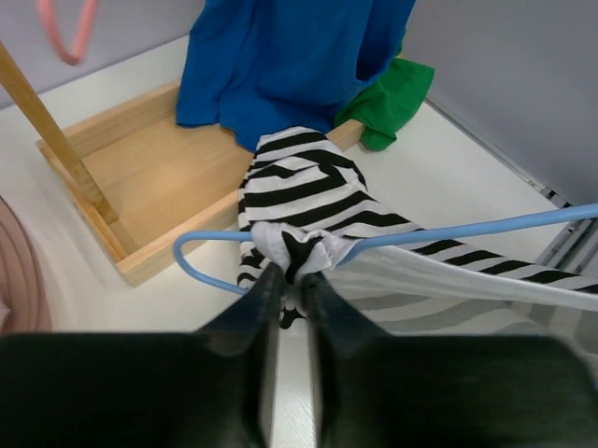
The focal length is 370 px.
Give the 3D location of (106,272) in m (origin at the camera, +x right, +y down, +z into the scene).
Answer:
(-0.245, 0.056, 0.457)

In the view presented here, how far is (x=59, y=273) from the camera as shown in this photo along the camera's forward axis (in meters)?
0.450

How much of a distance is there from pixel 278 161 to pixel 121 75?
361 millimetres

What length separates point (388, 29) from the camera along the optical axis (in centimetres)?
37.2

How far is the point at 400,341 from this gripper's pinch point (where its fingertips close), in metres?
0.115

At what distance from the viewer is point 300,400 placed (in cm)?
40.8

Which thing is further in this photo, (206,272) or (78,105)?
(78,105)

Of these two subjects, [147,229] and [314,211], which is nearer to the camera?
[314,211]

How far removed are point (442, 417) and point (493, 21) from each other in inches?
28.13

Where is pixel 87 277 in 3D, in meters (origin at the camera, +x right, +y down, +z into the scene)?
(-0.266, 0.063, 0.451)

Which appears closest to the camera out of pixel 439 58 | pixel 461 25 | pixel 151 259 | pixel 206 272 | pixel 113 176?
pixel 151 259

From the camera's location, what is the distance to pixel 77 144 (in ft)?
1.657

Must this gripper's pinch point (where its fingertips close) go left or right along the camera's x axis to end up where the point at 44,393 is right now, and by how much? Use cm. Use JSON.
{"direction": "left", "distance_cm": 2.0}

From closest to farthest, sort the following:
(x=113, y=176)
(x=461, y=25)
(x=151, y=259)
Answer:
1. (x=151, y=259)
2. (x=113, y=176)
3. (x=461, y=25)

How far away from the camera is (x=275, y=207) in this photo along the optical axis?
1.464ft

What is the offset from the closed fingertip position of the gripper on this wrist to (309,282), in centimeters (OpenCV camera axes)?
(0.5, 0.0, -2.3)

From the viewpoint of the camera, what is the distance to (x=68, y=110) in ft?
1.886

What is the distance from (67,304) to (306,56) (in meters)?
0.434

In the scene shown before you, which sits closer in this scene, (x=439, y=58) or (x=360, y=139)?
(x=360, y=139)

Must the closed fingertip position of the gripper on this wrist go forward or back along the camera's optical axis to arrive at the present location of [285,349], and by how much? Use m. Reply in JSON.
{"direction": "forward", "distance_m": 0.285}

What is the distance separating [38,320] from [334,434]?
0.373 m

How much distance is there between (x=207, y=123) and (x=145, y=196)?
155 mm

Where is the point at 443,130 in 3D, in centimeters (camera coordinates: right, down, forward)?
(25.1, -17.1, 63.7)

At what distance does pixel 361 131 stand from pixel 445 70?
260 mm

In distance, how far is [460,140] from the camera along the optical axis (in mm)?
630

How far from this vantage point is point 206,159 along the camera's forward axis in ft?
1.804

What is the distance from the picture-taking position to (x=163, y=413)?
0.031 m
